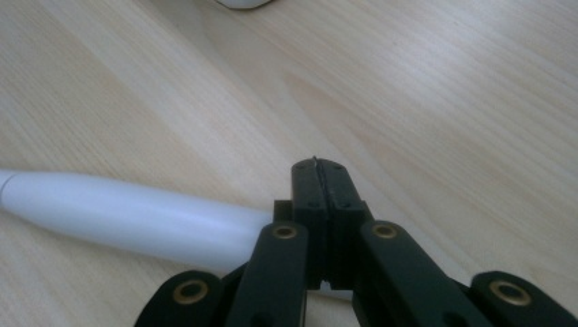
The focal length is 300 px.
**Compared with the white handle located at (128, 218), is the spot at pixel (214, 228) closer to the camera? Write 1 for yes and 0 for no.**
1

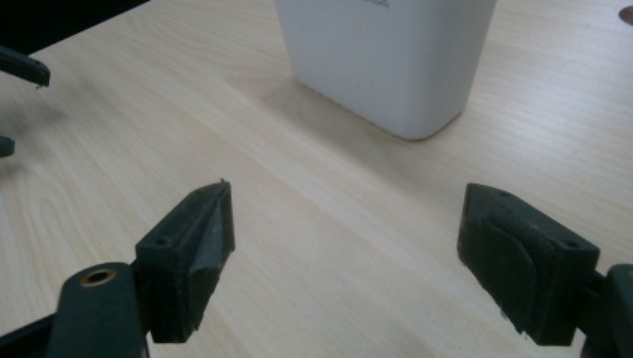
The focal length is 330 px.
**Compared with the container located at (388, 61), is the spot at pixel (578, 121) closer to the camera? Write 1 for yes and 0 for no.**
0

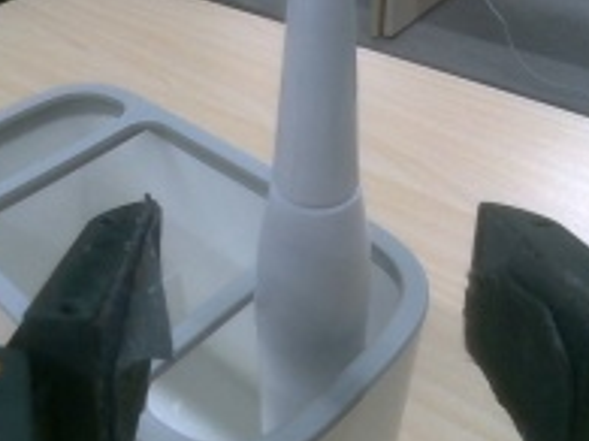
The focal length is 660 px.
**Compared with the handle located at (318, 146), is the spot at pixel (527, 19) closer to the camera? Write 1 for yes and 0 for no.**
0

